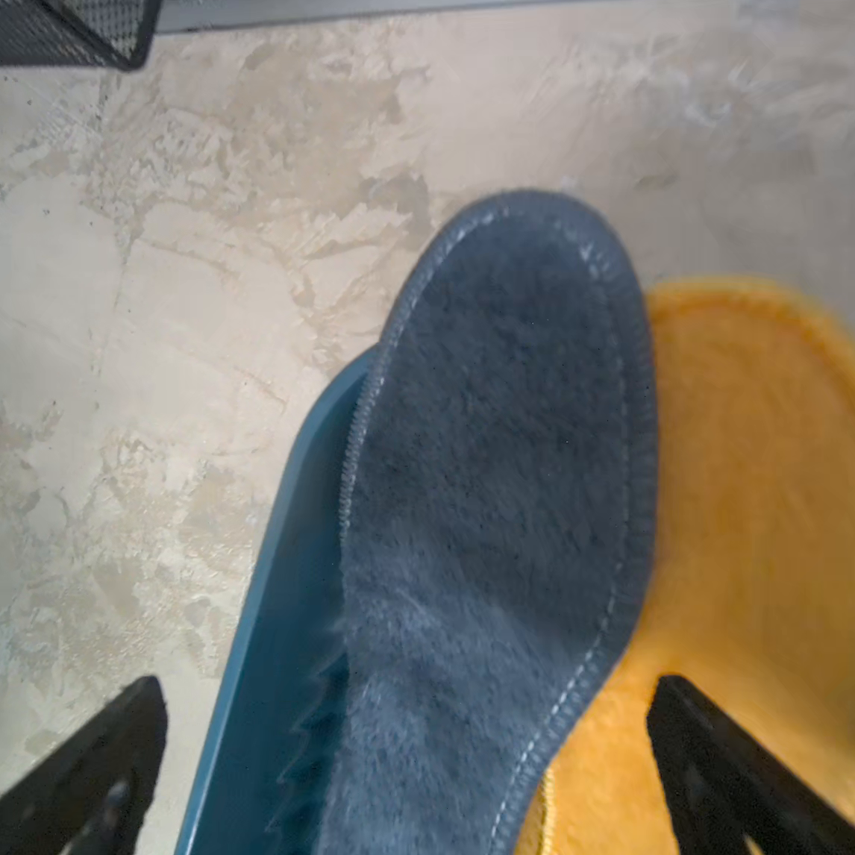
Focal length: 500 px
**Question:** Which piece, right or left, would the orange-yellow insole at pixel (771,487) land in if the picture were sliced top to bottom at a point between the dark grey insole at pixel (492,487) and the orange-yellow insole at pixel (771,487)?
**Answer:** right

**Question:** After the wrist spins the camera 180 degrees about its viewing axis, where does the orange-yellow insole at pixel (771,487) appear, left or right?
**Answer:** left

